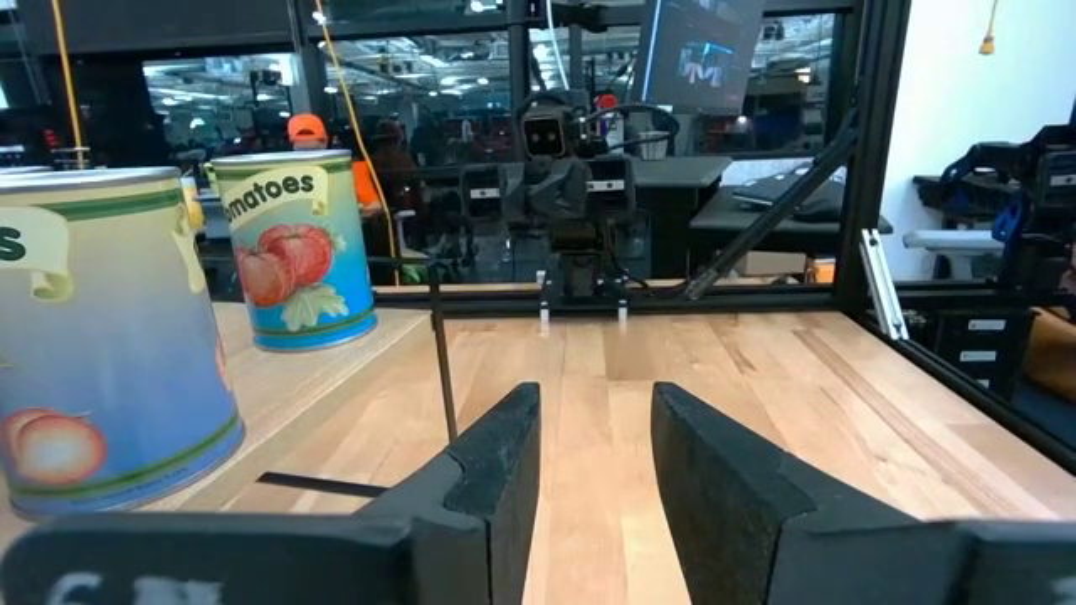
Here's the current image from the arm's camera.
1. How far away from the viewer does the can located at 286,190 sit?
about 25.8 centimeters
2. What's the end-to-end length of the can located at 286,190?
about 9.8 centimeters
